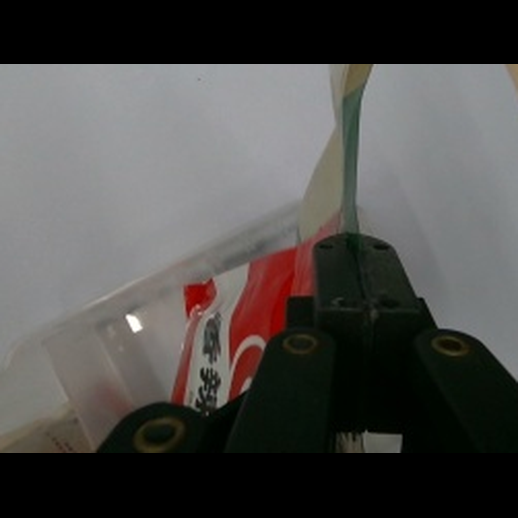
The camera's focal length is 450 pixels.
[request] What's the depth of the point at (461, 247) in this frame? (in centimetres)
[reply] 31.8
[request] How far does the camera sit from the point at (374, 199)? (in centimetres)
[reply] 32.2
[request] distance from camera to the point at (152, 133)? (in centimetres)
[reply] 32.8
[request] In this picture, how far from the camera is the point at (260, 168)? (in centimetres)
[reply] 32.5
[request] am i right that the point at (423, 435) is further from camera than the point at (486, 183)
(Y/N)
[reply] N
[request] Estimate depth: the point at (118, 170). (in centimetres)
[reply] 33.0
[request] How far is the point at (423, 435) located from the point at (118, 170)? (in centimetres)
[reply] 30.4
